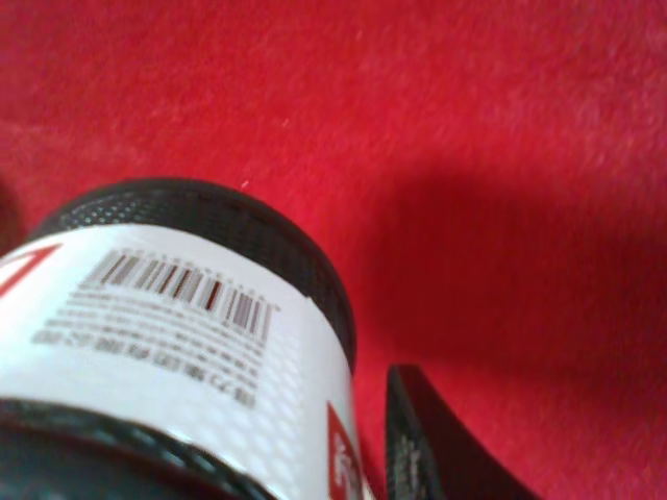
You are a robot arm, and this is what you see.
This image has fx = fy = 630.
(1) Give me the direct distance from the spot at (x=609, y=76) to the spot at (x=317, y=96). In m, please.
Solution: Around 0.097 m.
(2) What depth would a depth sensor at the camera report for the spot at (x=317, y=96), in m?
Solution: Its depth is about 0.226 m.
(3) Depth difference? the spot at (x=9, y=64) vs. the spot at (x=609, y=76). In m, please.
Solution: 0.033 m.
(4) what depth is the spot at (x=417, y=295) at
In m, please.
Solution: I'd say 0.242 m.
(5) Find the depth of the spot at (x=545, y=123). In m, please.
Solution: I'd estimate 0.216 m.
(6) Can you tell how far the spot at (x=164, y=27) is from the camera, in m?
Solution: I'd say 0.227 m.
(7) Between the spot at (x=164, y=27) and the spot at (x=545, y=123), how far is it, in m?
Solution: The distance is about 0.137 m.
